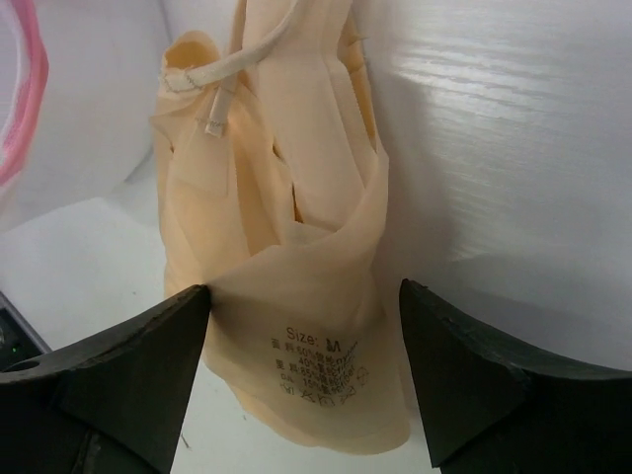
The estimated depth of the laundry bag at 273,160 from the camera is 120 mm.
The horizontal offset in the image from the tool tip to the laundry bag at 273,160 is 9 mm left.
